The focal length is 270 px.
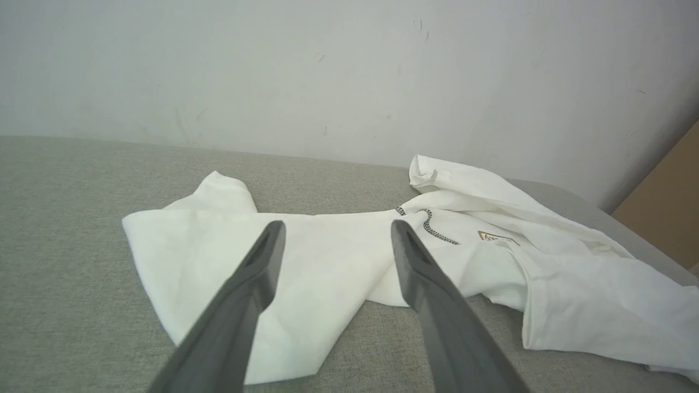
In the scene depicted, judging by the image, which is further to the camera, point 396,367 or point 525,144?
point 525,144

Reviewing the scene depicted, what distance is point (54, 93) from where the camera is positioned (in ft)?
1.336

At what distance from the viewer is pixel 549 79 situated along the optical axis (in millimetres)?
571

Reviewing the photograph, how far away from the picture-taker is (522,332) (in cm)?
19.2

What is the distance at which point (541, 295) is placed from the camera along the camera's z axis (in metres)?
0.191

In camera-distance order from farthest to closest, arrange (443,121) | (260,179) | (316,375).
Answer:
(443,121), (260,179), (316,375)

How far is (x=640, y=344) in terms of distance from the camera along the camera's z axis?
0.644 ft

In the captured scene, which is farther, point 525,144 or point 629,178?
point 629,178

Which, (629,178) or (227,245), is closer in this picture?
(227,245)

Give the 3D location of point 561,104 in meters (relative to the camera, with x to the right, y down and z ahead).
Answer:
(0.502, -0.246, 0.614)

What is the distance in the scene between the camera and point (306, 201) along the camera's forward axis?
0.293 meters

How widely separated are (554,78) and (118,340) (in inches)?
31.88

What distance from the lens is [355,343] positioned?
17.4cm

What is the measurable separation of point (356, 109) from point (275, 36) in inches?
7.39

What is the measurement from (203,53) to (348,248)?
0.415 meters

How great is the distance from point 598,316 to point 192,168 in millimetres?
412

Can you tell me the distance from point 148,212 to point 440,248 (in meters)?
0.245

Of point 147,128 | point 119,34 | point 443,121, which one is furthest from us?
point 443,121

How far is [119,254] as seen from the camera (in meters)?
0.189

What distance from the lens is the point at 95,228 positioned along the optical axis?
0.203 meters

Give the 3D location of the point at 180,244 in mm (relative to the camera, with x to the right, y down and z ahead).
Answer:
(-125, 27, 195)

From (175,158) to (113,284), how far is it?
19.7 centimetres

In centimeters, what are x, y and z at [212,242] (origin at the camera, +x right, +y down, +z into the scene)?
(-10.3, 2.6, 20.1)
